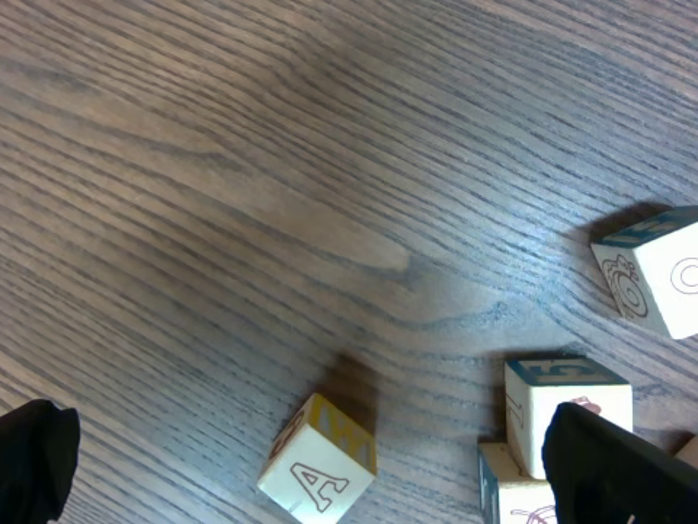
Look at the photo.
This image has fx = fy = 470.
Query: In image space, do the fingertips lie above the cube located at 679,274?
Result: no
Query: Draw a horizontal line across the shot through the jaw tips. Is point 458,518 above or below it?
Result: below
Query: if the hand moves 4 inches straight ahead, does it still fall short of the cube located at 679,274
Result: no
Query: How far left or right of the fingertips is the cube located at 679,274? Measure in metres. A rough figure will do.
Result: 0.11 metres right
